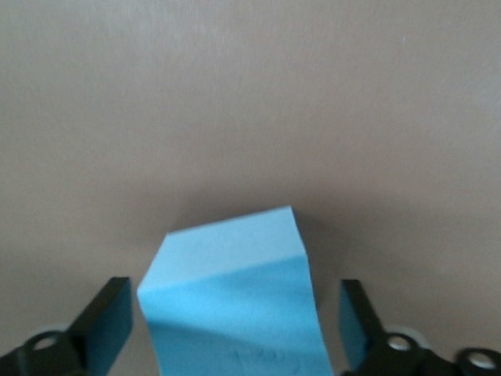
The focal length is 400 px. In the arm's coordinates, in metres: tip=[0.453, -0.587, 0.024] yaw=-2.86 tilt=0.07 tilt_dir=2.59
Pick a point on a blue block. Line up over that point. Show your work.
Blue block: pixel (231, 300)
Where the gripper would land: (236, 291)
Offset right in the image ~ -0.001 m
Offset up in the image ~ 0.011 m, ignoring height (the point only appears below the landing spot because of the viewpoint)
Image right, in the arm's axes = (cos(yaw), sin(yaw)) = (cos(-2.86), sin(-2.86)) = (-0.961, -0.278)
Image up, in the arm's axes = (-sin(yaw), cos(yaw)) = (0.278, -0.961)
Move = offset right * image right + offset up * image up = -0.001 * (-0.961, -0.278) + 0.011 * (0.278, -0.961) = (0.004, -0.010) m
New position = tip + move = (0.453, -0.587) + (0.004, -0.010) = (0.457, -0.597) m
Length of the move = sqrt(0.004**2 + (-0.010)**2) = 0.011 m
Lined up before moving (within 0.02 m)? 0.011 < 0.02, so yes
